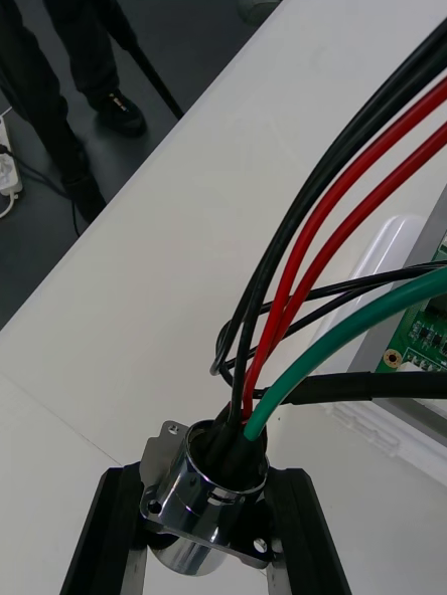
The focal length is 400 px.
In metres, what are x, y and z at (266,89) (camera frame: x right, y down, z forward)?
(0.050, -0.245, 0.466)

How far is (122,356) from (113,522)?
285mm

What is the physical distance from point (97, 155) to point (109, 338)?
102.8cm

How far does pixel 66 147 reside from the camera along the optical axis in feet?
1.793

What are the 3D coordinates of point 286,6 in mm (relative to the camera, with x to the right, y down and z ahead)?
(81, -378, 513)

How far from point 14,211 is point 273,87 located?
3.264ft

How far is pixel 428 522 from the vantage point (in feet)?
1.009

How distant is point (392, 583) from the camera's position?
0.964 feet

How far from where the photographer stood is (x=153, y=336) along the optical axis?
0.366m

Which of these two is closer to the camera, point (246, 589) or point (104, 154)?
point (246, 589)

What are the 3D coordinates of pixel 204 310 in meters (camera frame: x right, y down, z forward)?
(-0.018, 0.012, 0.374)

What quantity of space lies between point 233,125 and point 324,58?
148 mm

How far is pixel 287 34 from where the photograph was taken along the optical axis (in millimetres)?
496

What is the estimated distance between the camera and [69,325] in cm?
37.2

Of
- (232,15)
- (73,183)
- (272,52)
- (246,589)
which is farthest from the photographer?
(232,15)

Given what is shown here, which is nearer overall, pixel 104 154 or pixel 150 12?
pixel 104 154

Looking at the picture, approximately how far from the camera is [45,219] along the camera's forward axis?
1.167 metres

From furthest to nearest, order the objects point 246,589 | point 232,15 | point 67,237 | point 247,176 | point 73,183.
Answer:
1. point 232,15
2. point 67,237
3. point 73,183
4. point 247,176
5. point 246,589

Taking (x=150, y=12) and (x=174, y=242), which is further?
(x=150, y=12)

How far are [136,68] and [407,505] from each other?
1.471 metres

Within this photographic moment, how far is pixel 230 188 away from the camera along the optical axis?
0.420 meters

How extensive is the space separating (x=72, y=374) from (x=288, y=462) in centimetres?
20.4

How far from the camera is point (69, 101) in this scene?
130.6 cm
